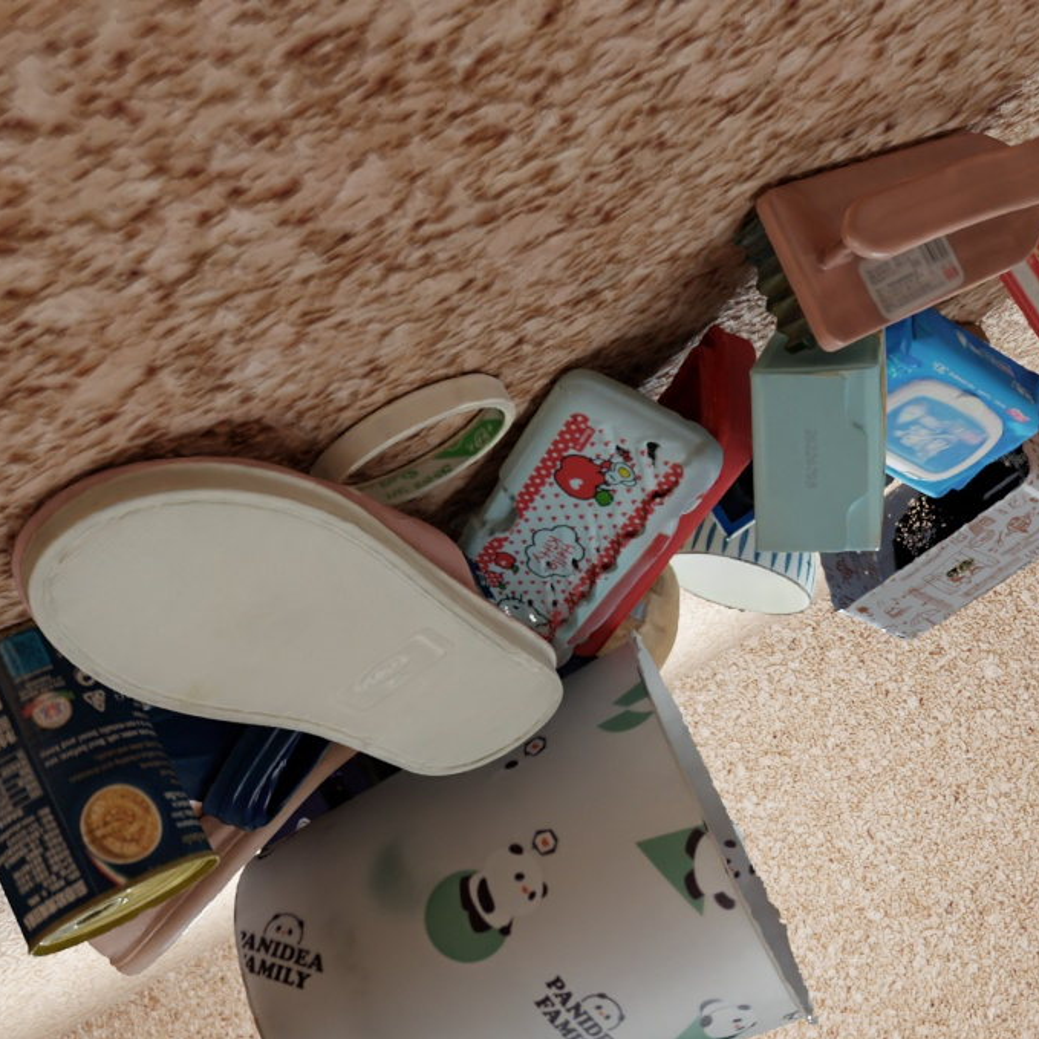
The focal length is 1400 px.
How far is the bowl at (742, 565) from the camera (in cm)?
106.0
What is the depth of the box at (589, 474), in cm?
67.3
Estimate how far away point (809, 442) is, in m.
0.59
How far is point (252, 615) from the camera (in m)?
0.52
